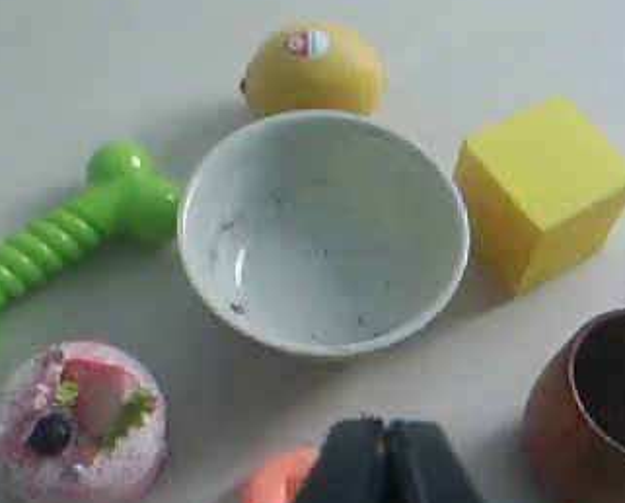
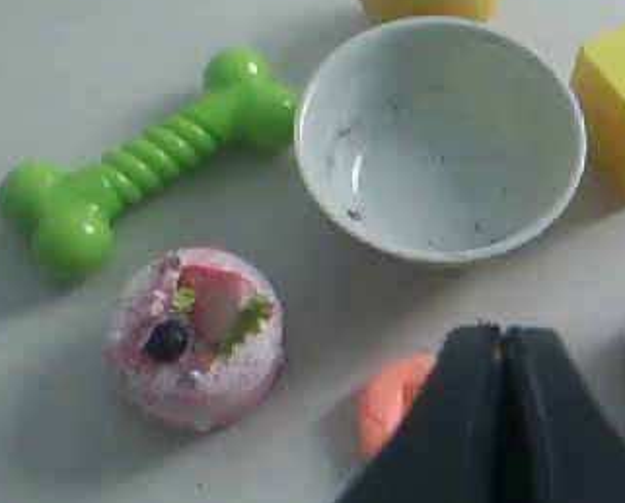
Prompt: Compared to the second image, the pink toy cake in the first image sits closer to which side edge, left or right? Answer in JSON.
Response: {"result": "left"}

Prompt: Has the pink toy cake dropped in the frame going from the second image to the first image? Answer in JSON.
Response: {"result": "yes"}

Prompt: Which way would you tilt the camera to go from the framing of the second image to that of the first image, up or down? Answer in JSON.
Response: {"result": "up"}

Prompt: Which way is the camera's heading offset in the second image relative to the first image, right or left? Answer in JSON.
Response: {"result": "left"}

